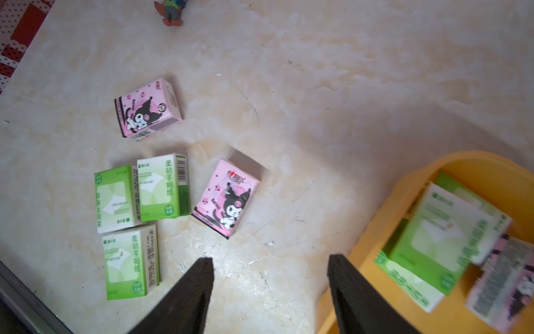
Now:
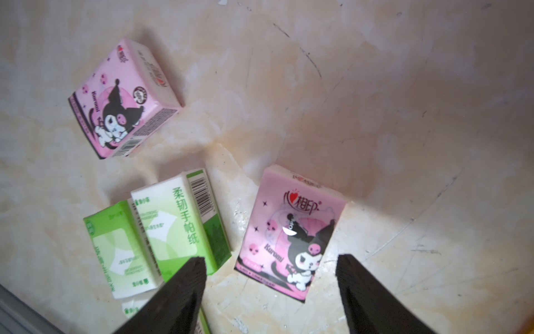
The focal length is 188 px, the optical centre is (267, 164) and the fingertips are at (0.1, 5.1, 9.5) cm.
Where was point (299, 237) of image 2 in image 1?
[231, 196]
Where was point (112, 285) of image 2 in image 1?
[100, 222]
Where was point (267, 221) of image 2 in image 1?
[216, 185]
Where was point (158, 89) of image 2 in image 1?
[172, 107]
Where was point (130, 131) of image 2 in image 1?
[149, 124]
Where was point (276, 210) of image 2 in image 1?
[222, 180]
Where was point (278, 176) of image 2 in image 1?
[226, 162]
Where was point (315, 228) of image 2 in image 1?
[240, 192]
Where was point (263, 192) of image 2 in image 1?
[217, 169]
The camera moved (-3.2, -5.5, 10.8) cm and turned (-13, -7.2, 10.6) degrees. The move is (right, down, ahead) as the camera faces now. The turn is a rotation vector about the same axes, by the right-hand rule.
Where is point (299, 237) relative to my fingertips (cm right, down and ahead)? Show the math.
Same point in image 1: (231, 196)
Lens distortion: small
With the camera's turn undone = (231, 196) rotated by (13, 7.2, -10.6) degrees = (258, 157)
Disparity in y = 157 - 237 = -80 px
Pixels from centre = 157 - 164 = -7 px
Depth = (focal length × move down - pixels from centre × move ahead) / disparity = (188 × (-5.5) - (-7) × 10.8) / (-80) = (-1034 - (-75.6)) / (-80) = -958.4 / (-80) = 12.0 cm
Right of the camera ≈ 2.0 cm
Down from the camera ≈ 4.3 cm
From the fingertips = (right, down, depth) - fingertips = (2.0, 4.3, 12.0) - (0.1, 5.1, 9.5) = (1.9, -0.8, 2.5) cm
Would closing now pinch that exact spot? no
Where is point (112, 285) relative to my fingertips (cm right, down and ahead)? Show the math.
Same point in image 1: (100, 222)
Lens distortion: small
With the camera's turn undone = (100, 222) rotated by (13, 7.2, -10.6) degrees = (153, 198)
Disparity in y = 198 - 285 = -87 px
Pixels from centre = 198 - 164 = 34 px
Depth = (focal length × move down - pixels from centre × move ahead) / disparity = (188 × (-5.5) - 34 × 10.8) / (-87) = (-1034 - 367.2) / (-87) = -1401.2 / (-87) = 16.1 cm
Right of the camera ≈ -13.4 cm
Down from the camera ≈ 9.7 cm
From the fingertips = (right, down, depth) - fingertips = (-13.4, 9.7, 16.1) - (0.1, 5.1, 9.5) = (-13.5, 4.6, 6.6) cm
Would closing now pinch that exact spot? no
